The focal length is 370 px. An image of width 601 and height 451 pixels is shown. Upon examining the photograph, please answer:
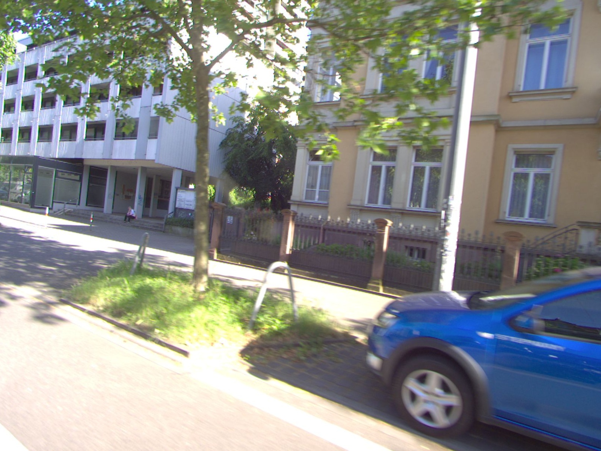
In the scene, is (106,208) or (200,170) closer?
(200,170)

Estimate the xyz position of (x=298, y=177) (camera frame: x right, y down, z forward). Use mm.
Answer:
(-56, -1875, 15217)

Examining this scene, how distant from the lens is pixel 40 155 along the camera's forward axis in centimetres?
3336

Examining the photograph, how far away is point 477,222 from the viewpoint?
441 inches

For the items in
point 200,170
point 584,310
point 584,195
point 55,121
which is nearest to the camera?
point 584,310

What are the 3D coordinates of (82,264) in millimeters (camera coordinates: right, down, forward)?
(-5111, 886, 8836)

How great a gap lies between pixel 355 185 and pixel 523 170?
5.36 meters

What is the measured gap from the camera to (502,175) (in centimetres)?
1155

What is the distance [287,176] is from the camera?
27684 millimetres

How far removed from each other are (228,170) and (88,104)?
1960 centimetres

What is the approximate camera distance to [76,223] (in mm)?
23808

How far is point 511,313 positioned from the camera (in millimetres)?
2793

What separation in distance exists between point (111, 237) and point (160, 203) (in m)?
22.3

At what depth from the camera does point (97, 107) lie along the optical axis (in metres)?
7.66

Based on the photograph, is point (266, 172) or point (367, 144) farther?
point (266, 172)

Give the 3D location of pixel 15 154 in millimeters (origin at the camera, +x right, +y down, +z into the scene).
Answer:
(-27027, -6449, 36164)

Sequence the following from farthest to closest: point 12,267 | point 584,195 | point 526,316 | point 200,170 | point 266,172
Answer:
point 266,172 → point 584,195 → point 12,267 → point 200,170 → point 526,316

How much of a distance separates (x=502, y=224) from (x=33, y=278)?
12130 millimetres

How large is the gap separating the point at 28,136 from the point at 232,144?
25443 mm

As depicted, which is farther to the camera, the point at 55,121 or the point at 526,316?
the point at 55,121

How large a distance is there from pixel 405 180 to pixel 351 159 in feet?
7.38

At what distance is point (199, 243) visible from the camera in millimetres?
5871

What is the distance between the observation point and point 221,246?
1368 cm
